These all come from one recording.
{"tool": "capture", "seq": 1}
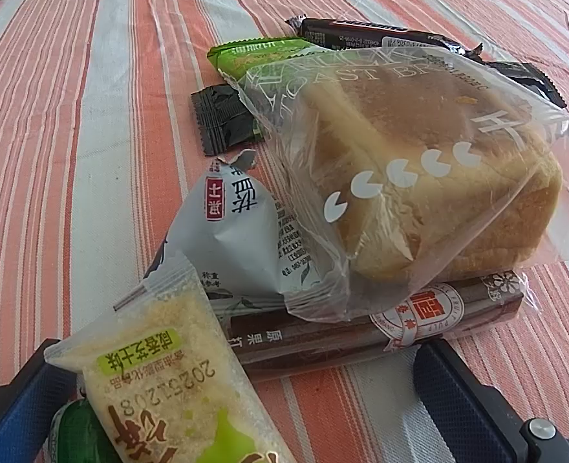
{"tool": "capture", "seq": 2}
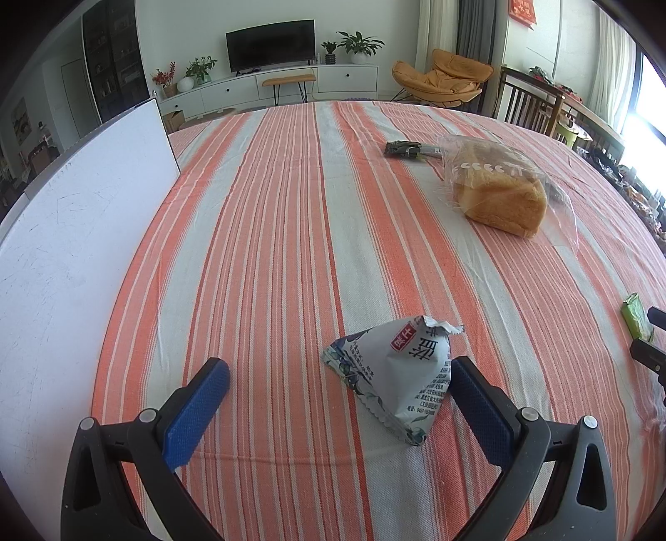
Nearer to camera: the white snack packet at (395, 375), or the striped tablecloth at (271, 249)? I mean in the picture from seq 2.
the white snack packet
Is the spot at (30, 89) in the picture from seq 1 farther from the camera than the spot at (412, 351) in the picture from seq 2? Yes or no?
yes
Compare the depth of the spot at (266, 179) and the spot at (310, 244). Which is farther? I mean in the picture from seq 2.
the spot at (266, 179)
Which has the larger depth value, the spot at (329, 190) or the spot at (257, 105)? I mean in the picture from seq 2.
the spot at (257, 105)
